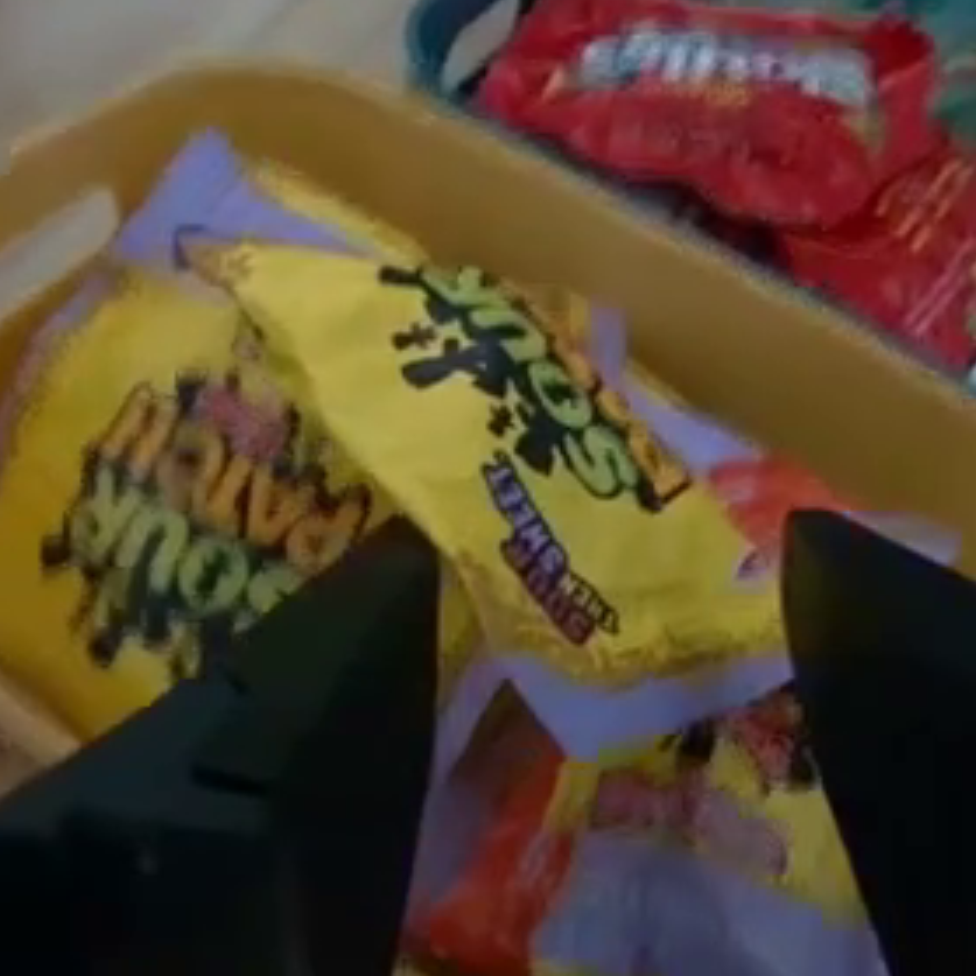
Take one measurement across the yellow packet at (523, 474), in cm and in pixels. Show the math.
Real span ~ 6.4 cm
Edge pixels: (359, 260), (708, 715)
Span in the image = sqrt((708 - 359)**2 + (715 - 260)**2) = 573 px
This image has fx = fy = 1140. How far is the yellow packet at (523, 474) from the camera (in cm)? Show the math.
Depth = focal length * real span / span in the image = 1140 * 6.4 / 573 = 12.7 cm
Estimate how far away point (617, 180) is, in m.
0.196
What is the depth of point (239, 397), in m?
0.139
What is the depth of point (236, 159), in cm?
17.4
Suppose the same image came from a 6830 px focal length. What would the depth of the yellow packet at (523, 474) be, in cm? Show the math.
Depth = focal length * real span / span in the image = 6830 * 6.4 / 573 = 76.3 cm
